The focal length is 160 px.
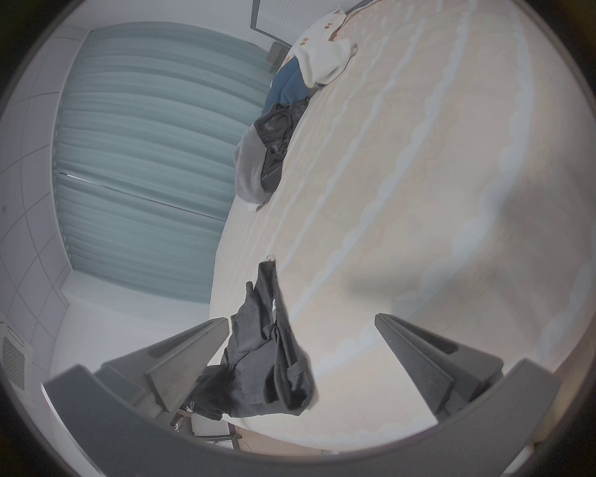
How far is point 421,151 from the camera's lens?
3.86 inches

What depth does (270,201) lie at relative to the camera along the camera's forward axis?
37.9 centimetres

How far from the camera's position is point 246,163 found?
13.73 inches

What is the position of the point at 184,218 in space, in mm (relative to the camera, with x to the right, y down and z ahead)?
(-1206, -220, 1501)

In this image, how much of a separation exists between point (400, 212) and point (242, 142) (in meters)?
0.381

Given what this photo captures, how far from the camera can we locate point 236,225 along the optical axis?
77.8 centimetres

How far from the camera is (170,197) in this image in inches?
52.35

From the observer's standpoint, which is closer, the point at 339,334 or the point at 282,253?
the point at 339,334

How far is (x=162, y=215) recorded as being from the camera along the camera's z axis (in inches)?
54.77

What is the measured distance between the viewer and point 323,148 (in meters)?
0.227

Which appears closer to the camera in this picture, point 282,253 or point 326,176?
point 326,176

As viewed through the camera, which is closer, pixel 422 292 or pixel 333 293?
pixel 422 292

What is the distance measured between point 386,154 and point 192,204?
5.853 ft

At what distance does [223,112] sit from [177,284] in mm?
2248

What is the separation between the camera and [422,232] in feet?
0.299

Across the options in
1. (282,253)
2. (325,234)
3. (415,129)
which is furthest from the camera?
(282,253)

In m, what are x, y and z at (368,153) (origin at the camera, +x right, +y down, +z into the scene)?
(0.074, -0.089, 0.147)

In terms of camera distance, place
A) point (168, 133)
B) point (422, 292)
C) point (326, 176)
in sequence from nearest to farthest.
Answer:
point (422, 292) → point (326, 176) → point (168, 133)

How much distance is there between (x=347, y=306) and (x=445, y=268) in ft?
0.268

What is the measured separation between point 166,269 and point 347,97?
8.122 feet

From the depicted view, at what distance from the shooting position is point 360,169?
6.06 inches

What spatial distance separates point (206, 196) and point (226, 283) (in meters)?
1.191

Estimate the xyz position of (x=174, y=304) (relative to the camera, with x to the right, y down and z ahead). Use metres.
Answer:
(-1.921, 1.026, 2.037)
